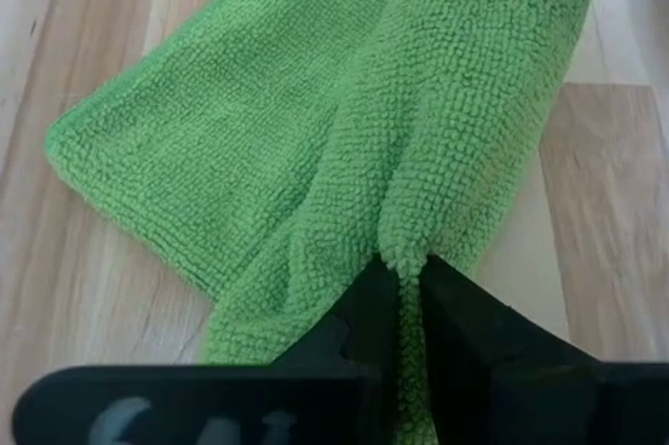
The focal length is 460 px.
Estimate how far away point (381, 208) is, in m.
0.109
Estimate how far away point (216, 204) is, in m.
0.131
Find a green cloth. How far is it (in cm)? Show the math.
Position in the image: (313, 139)
Opposite edges: (148, 57), (514, 190)
Size in pixels = sqrt((514 - 148)^2 + (190 - 57)^2) = 389 px
Physical size: about 11.7 cm
Distance = focal length * physical size / size in pixels = 460 * 11.7 / 389 = 13.8 cm
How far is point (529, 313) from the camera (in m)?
0.129
